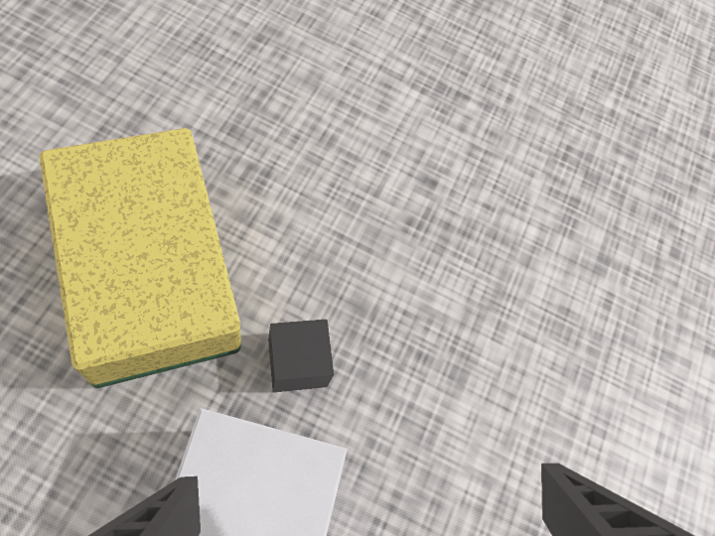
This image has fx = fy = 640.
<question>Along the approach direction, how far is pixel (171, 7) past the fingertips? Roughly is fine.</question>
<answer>9 inches</answer>
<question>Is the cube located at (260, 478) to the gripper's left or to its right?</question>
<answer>left</answer>
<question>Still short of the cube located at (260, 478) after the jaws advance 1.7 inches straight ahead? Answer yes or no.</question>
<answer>yes</answer>
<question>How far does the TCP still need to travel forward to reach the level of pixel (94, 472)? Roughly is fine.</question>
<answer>4 inches</answer>
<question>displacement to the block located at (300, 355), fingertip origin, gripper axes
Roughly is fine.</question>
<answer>1 inch left, then 0 inches up, then 5 inches forward</answer>
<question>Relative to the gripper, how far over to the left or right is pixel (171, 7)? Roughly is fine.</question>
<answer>4 inches left</answer>
